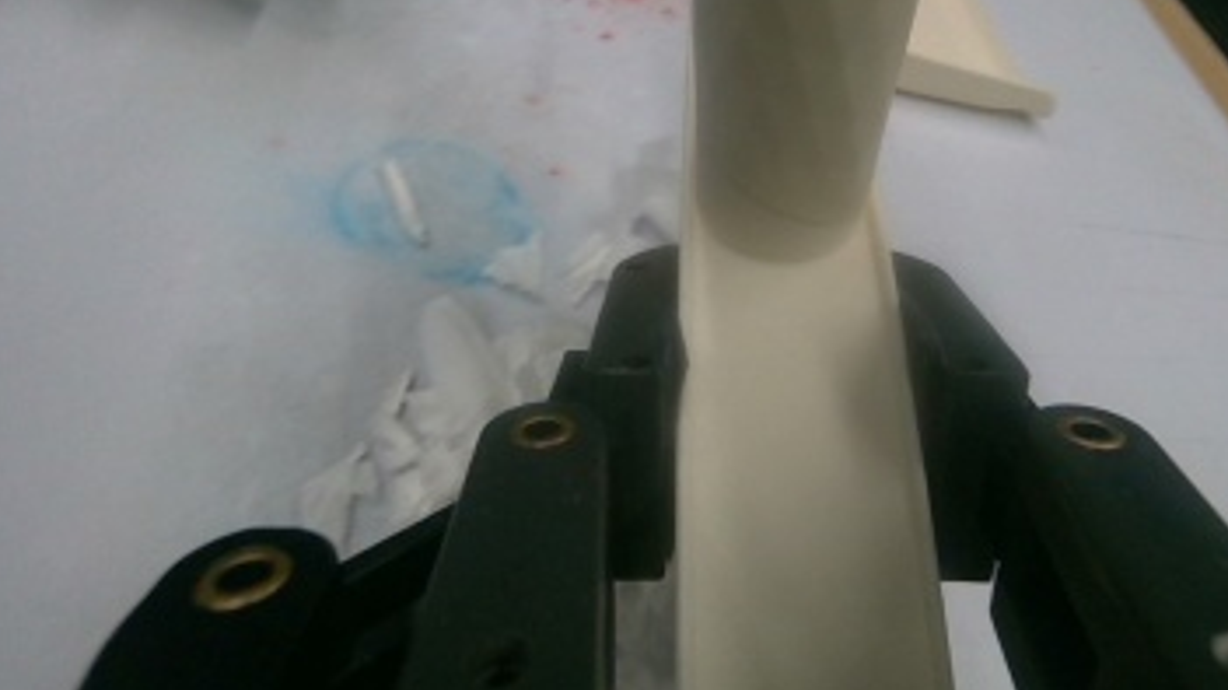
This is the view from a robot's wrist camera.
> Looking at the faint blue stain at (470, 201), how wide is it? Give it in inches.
I'd put it at 1.8 in.
